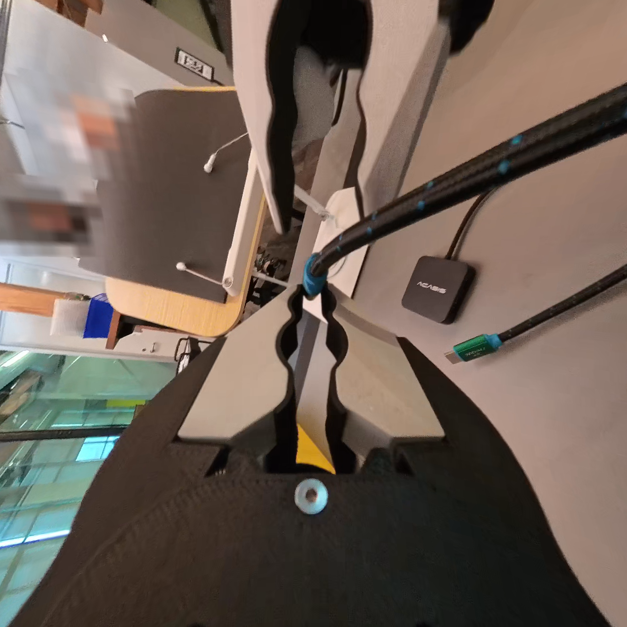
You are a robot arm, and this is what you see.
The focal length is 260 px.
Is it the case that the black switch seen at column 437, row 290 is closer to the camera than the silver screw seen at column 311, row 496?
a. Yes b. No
b
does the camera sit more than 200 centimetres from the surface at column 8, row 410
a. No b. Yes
b
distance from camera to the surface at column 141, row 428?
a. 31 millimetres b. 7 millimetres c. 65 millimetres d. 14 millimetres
c
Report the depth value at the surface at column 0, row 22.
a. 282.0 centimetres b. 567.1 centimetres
a
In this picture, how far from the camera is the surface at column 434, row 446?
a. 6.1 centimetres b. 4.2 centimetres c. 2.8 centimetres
a
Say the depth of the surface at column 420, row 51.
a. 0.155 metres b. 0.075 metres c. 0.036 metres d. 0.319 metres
b
